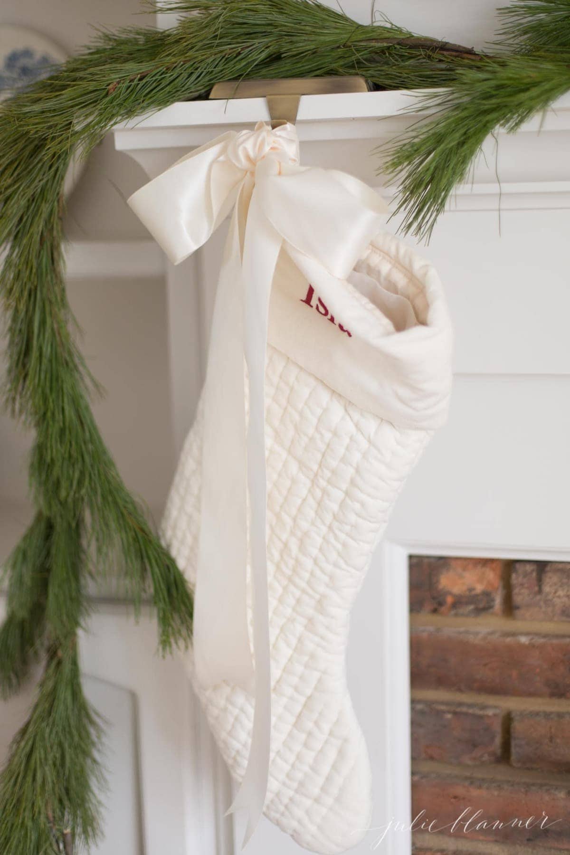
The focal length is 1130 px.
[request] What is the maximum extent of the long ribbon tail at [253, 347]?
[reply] 476 mm
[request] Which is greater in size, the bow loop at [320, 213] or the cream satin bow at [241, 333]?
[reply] the cream satin bow
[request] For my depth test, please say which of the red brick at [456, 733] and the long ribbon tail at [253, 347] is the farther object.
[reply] the red brick
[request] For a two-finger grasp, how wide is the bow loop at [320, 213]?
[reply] 63 mm
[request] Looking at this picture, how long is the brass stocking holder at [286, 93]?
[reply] 120 mm
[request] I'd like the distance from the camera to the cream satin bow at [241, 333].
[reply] 877 mm
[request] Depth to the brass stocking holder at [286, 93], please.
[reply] 868 mm
